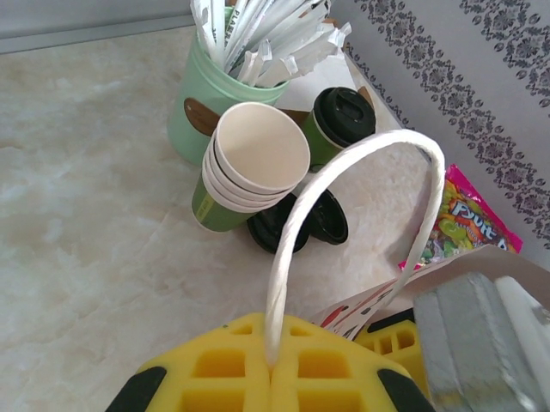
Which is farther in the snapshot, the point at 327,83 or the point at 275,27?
the point at 327,83

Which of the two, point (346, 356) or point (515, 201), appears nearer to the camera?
point (346, 356)

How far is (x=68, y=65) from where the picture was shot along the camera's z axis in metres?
0.415

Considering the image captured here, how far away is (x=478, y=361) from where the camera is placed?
0.087 m

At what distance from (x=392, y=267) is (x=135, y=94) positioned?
43.7 centimetres

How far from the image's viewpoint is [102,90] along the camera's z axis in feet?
1.382

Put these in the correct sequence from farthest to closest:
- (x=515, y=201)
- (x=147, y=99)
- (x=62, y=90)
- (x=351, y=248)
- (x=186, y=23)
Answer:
(x=515, y=201)
(x=186, y=23)
(x=351, y=248)
(x=147, y=99)
(x=62, y=90)

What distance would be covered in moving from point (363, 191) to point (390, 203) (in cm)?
5.6

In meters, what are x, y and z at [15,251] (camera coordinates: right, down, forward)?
(-0.241, 0.041, 0.318)

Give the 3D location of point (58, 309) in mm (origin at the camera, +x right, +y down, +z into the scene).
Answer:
(-199, 95, 315)

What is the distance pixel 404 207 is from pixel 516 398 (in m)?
0.528

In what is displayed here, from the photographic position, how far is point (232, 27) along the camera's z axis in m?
0.349

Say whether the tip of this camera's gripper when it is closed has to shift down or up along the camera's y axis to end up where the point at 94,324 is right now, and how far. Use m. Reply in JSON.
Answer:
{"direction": "down", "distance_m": 0.077}

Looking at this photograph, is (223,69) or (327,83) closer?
(223,69)

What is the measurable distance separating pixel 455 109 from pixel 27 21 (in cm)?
70.5

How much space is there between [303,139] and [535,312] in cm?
24.3

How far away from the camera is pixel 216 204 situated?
32.7 cm

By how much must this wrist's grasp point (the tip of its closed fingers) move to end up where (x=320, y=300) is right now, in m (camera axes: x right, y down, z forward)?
(0.066, 0.085, 0.343)

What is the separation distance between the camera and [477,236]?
1.742 feet

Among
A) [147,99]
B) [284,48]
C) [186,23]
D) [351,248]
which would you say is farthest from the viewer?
[186,23]

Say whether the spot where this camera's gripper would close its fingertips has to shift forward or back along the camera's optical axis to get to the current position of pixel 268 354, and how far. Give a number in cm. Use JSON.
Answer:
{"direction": "back", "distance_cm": 2.5}

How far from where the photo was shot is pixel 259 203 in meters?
0.310

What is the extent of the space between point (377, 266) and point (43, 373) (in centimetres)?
41.7

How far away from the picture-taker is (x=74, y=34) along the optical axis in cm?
44.1

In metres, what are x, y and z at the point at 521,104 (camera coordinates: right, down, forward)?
(0.432, -0.180, 0.574)

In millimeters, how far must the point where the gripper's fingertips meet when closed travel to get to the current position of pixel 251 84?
263

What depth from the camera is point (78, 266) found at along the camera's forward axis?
1.103 feet
